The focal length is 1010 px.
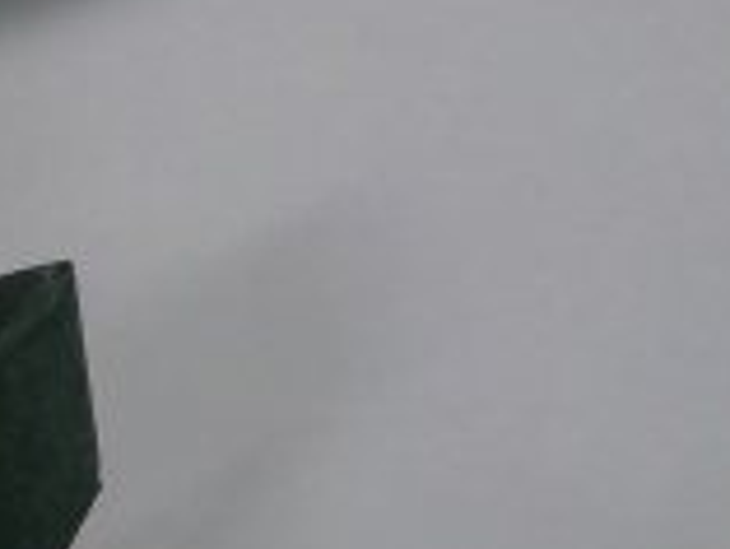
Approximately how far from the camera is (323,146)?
0.649 ft

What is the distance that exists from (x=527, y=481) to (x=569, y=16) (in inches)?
4.54

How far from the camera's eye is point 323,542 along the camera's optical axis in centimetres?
16.2

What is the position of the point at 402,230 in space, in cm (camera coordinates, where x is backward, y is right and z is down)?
(-19.5, 0.7, -0.8)

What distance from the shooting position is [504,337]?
7.58 inches

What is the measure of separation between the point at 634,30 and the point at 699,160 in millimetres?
36

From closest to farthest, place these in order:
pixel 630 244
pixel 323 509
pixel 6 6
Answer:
1. pixel 323 509
2. pixel 6 6
3. pixel 630 244

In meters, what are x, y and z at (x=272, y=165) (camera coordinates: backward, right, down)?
(-0.191, -0.017, -0.020)

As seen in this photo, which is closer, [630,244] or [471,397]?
[471,397]

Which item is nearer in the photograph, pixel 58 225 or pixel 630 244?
pixel 58 225

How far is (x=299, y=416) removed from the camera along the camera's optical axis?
0.170 meters

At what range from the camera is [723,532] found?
0.190m

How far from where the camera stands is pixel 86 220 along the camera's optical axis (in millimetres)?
173

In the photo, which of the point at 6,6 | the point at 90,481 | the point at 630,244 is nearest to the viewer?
the point at 90,481

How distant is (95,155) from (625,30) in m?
0.132

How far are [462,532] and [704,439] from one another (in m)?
0.059

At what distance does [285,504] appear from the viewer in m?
0.162

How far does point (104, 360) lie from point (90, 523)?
0.027 m

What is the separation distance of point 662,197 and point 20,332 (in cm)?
16.7

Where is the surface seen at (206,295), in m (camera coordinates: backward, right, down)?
(-0.174, -0.027, 0.004)

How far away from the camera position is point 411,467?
173 mm

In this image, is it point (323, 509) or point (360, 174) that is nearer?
point (323, 509)

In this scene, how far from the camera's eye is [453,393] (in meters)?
0.183
